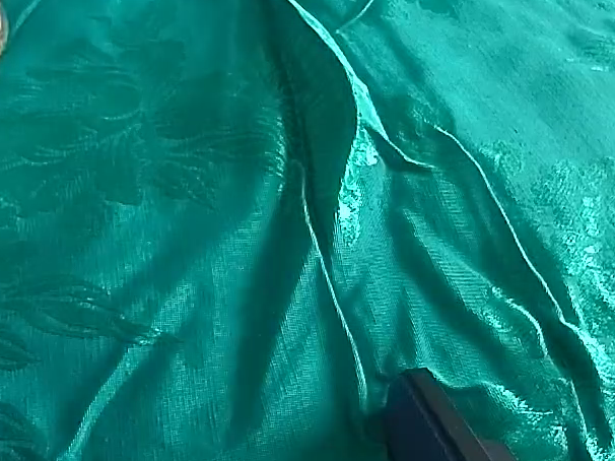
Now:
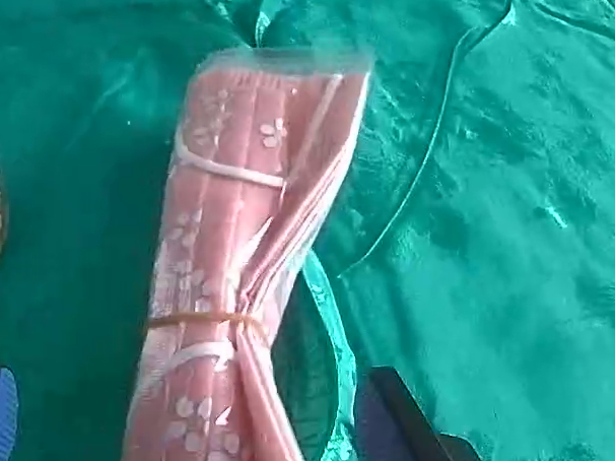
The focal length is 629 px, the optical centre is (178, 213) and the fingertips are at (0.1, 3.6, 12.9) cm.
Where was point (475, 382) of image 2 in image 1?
[488, 102]
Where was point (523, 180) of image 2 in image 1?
out of view
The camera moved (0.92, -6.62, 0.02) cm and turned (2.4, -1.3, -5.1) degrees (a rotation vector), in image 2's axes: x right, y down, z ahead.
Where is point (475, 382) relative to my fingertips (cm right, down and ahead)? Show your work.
Match in image 1: (488, 102)
Lens distortion: too large to triangulate
Estimated depth: about 16.5 cm
Right of the camera: about 8.7 cm
Down from the camera: about 5.0 cm
From the fingertips = (right, down, depth) - fingertips = (8.7, 5.0, 16.5) - (0.1, 3.6, 12.9) = (8.6, 1.4, 3.6) cm
Would the fingertips close on that exact spot? no
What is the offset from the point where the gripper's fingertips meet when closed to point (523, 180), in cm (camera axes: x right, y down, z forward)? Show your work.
Match in image 1: out of view, so can't triangulate
Estimated depth: about 21.6 cm
Right of the camera: about 13.3 cm
Down from the camera: about -1.3 cm
From the fingertips = (right, down, depth) - fingertips = (13.3, -1.3, 21.6) - (0.1, 3.6, 12.9) = (13.2, -4.9, 8.7) cm
Would the fingertips close on that exact spot? no
